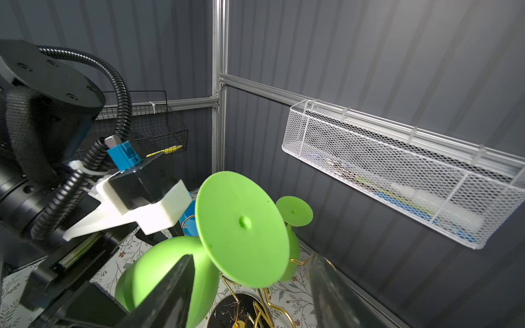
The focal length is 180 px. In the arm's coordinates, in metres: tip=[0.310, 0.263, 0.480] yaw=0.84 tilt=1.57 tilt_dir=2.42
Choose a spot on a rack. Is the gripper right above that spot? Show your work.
Rack: pixel (462, 198)
Where the gripper would land: (247, 280)
Error right in the image ≈ 0.329 m
Error up in the image ≈ 0.160 m
Image right, in the arm's axes = (cos(yaw), sin(yaw)) = (cos(0.84), sin(0.84)) = (0.667, 0.745)
Image up, in the arm's axes = (-sin(yaw), cos(yaw)) = (-0.745, 0.667)
Move = error right · image right + error up · image up = 0.329 · (0.667, 0.745) + 0.160 · (-0.745, 0.667) = (0.100, 0.352) m
Target = tip + move = (0.310, 0.263) + (0.100, 0.352) = (0.410, 0.615) m
Length of the move = √(0.100² + 0.352²) = 0.366 m
Lined up (within 0.02 m)? 0.366 ≥ 0.02, so no
